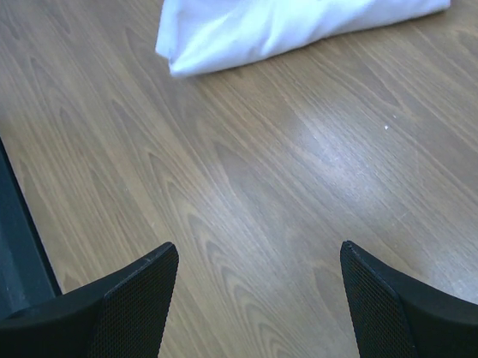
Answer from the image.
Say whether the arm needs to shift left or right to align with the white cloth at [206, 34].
left
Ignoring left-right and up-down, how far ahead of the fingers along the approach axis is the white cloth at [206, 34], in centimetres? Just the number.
25.3
